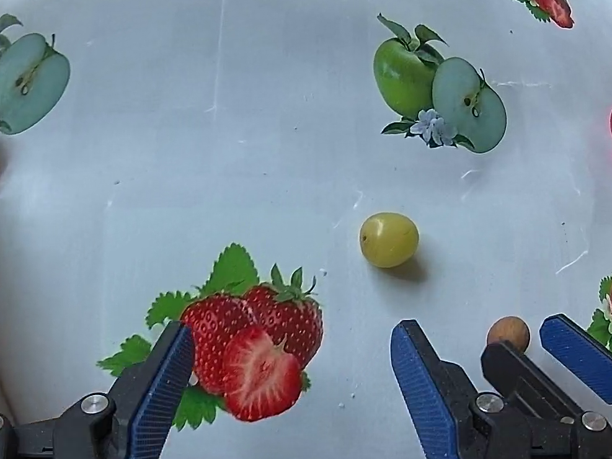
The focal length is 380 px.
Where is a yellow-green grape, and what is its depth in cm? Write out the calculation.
Position in the image: (388, 237)
Edges: (359, 240), (418, 240)
Size in the image = 418 − 359 = 59 px
Physical size ≈ 2.6 cm
Distance = focal length × physical size ÷ size in the image = 380 × 2.6 ÷ 59 = 16.7 cm
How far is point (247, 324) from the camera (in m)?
0.156
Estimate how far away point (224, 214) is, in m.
0.166
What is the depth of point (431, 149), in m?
0.190
